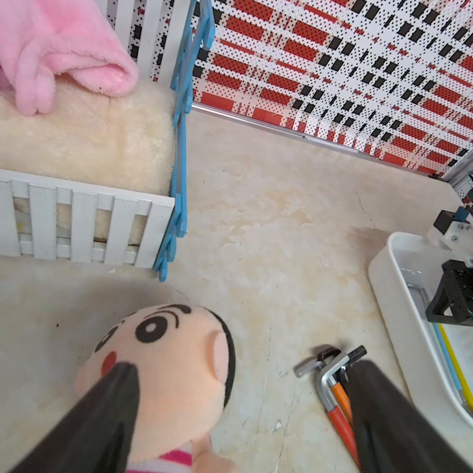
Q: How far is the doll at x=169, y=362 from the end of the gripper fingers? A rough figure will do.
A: 128 mm
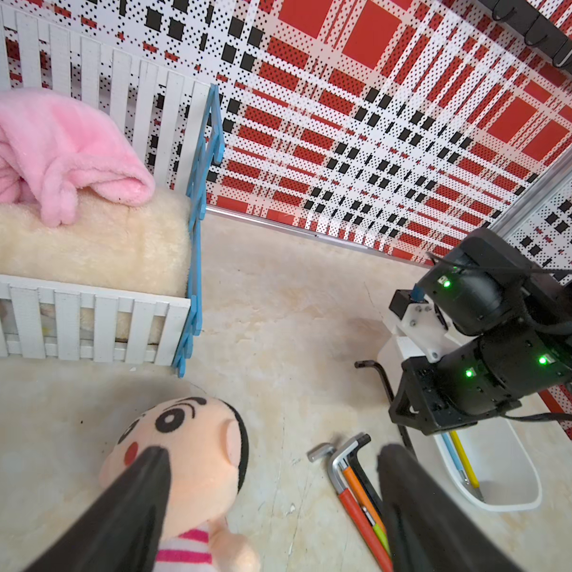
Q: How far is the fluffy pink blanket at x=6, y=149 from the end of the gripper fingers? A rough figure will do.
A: 331 mm
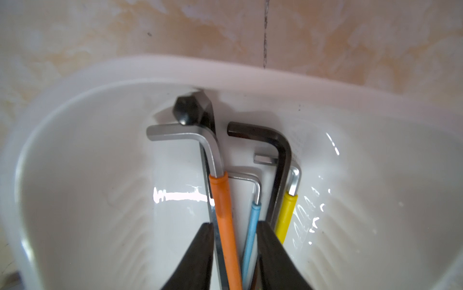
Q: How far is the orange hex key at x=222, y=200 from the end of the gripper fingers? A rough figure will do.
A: 20 mm
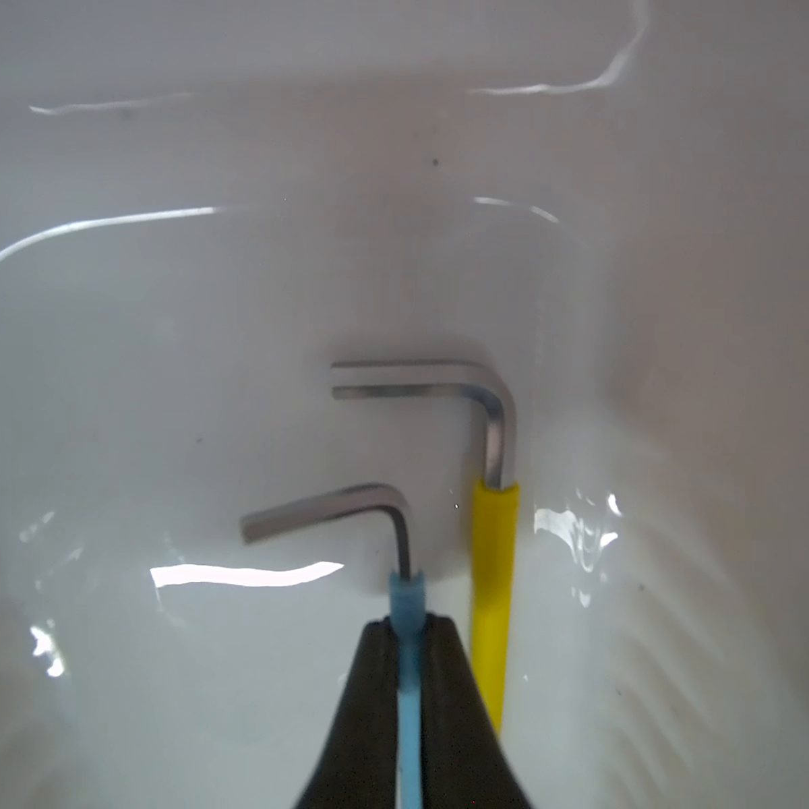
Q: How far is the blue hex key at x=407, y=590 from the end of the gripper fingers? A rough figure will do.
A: 17 mm
